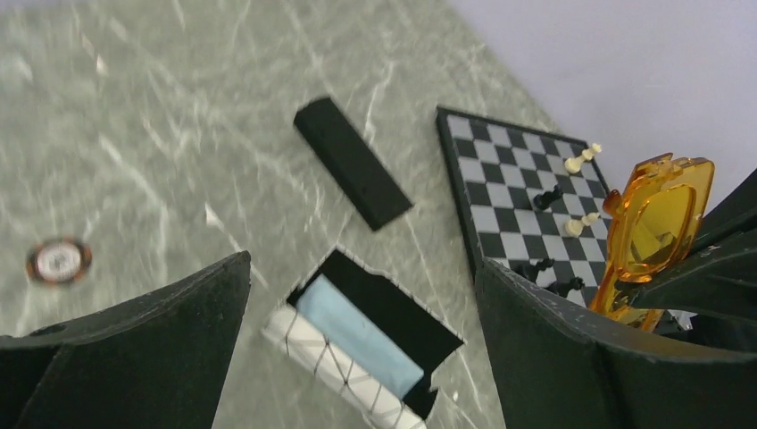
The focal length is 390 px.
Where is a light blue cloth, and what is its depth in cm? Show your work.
Position in the image: (327, 308)
Edge pixels: (307, 290), (410, 388)
Span in pixels = sqrt((410 - 307)^2 + (388 - 290)^2) = 142 px
True span: about 13.4 cm
Distance from the camera = focal length * true span / span in pixels = 390 * 13.4 / 142 = 36.8 cm
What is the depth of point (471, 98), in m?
0.63
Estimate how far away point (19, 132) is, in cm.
32.7
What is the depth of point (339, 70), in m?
0.53
